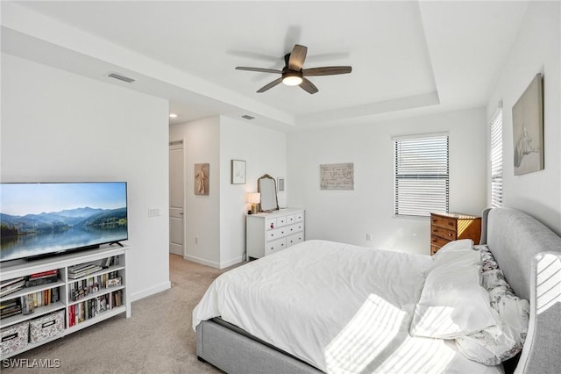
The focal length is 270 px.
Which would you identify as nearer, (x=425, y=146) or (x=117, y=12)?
(x=117, y=12)

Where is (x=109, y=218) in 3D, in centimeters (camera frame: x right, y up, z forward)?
(-176, -32, 276)

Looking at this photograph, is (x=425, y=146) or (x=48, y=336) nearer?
(x=48, y=336)

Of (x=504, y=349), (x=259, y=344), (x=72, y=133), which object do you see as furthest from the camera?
(x=72, y=133)

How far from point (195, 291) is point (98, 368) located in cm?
148

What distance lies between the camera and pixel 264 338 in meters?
1.78

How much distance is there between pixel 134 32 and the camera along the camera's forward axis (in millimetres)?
2330

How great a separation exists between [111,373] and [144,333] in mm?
530

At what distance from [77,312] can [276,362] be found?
78.6 inches

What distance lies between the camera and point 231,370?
77.0 inches

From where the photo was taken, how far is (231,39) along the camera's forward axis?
245cm

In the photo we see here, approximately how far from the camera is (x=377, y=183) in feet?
16.0

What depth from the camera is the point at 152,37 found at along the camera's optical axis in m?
2.41

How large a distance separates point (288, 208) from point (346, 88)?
9.57 ft

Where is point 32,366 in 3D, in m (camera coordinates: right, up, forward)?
(-1.95, -1.41, 2.11)

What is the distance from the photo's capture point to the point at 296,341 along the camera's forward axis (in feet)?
5.41

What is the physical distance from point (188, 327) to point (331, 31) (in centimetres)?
309

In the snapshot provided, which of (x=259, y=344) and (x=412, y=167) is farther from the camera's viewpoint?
(x=412, y=167)

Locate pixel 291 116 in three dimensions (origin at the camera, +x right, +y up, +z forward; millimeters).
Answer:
(211, 1362, 5172)

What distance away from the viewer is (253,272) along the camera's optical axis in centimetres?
230

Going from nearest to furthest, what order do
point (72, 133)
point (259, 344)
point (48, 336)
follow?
1. point (259, 344)
2. point (48, 336)
3. point (72, 133)

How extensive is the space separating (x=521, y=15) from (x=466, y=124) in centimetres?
263

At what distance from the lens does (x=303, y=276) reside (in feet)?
7.39
